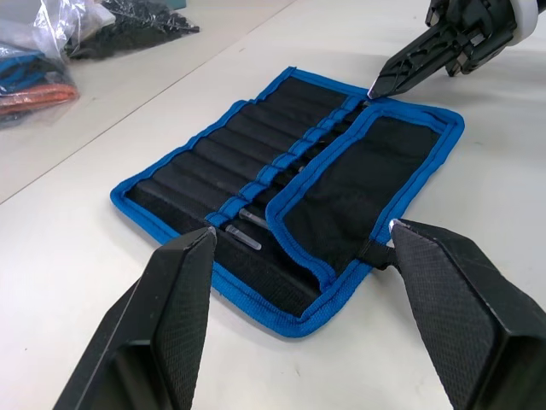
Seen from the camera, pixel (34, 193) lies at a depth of 0.244 m.
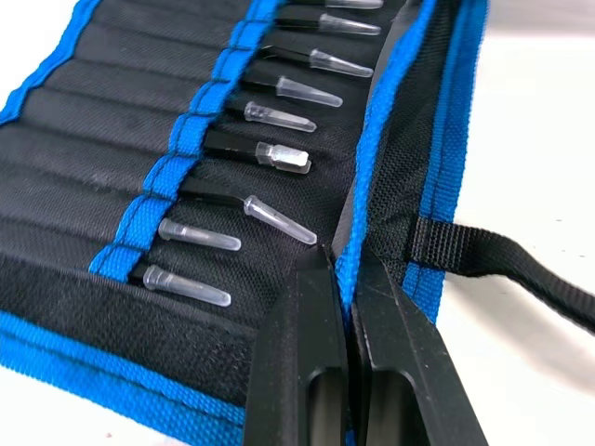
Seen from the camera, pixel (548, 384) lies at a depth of 0.097 m.
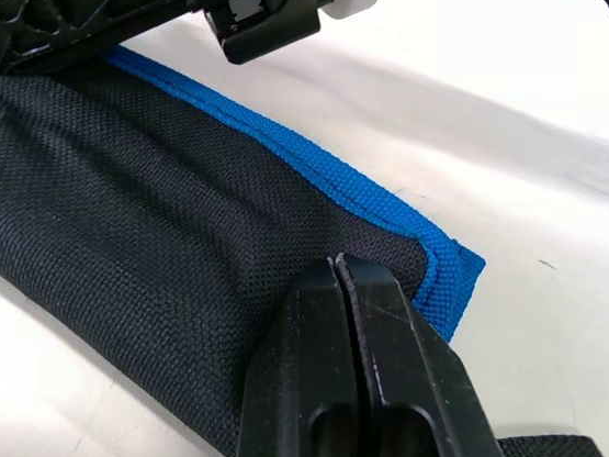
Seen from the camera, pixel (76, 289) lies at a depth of 0.083 m.
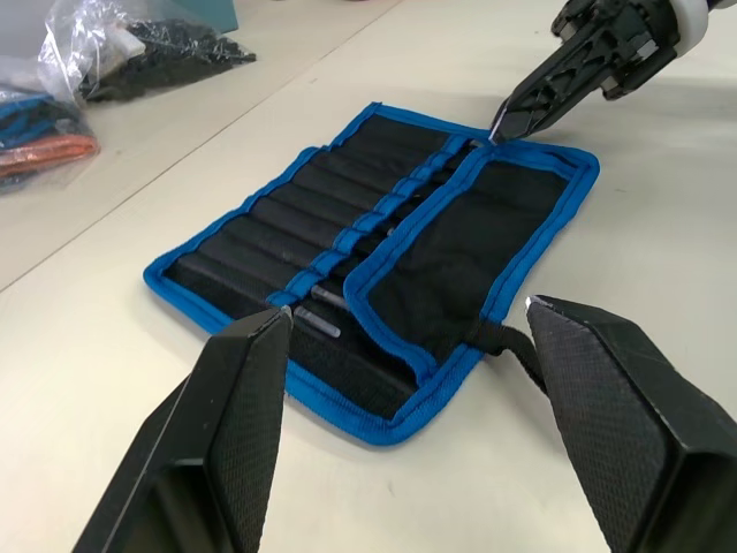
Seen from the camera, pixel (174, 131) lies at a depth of 0.370 m.
